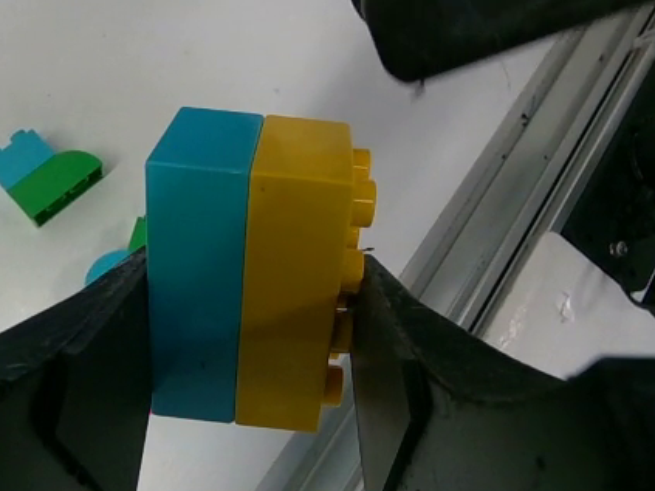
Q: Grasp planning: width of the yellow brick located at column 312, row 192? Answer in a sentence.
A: A gripper closing on the yellow brick located at column 312, row 192 needs an opening of about 0.023 meters.
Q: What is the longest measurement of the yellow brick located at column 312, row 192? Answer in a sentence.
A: The object referred to as the yellow brick located at column 312, row 192 is roughly 0.068 meters long.
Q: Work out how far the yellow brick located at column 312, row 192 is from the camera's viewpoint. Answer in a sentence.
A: The depth at the yellow brick located at column 312, row 192 is 0.113 meters.
